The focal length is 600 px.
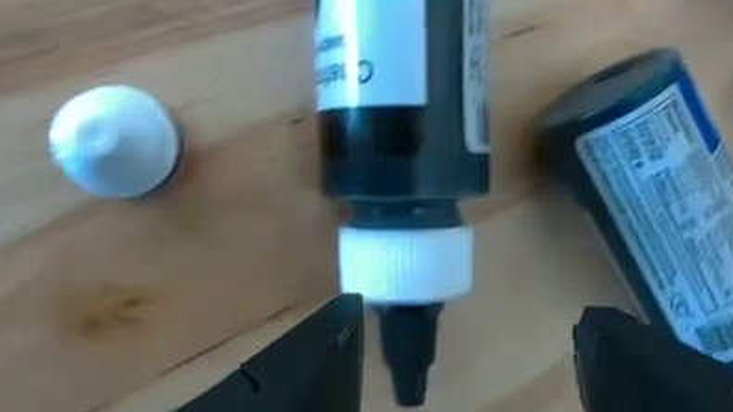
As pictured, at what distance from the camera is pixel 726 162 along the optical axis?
5.08 inches

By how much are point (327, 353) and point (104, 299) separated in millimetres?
71

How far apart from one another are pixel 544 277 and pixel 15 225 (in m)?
0.123

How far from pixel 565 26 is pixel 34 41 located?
0.397ft

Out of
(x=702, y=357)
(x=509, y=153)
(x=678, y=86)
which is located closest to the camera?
(x=702, y=357)

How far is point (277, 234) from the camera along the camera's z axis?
0.139 meters

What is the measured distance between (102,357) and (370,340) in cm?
5.8

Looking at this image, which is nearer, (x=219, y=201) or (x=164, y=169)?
(x=164, y=169)

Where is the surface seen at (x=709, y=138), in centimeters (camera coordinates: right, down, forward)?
(7.6, -1.5, 12.6)

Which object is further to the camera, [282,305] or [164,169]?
[282,305]

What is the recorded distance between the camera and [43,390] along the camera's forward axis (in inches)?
5.08

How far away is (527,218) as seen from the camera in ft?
0.509

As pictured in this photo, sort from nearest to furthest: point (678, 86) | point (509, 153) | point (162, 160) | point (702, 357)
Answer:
point (702, 357)
point (162, 160)
point (678, 86)
point (509, 153)

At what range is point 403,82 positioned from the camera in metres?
0.113

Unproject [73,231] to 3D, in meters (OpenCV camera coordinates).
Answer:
(-0.059, 0.005, 0.128)

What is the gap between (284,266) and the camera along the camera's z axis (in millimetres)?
140

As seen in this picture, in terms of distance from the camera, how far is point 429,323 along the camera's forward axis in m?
0.126

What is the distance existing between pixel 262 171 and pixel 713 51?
133mm

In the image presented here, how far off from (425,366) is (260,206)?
0.051 m

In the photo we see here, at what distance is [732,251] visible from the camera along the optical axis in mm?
127

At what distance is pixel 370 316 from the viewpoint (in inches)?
5.66

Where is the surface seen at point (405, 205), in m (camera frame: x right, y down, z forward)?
(0.008, 0.000, 0.119)

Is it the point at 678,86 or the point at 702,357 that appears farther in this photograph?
the point at 678,86
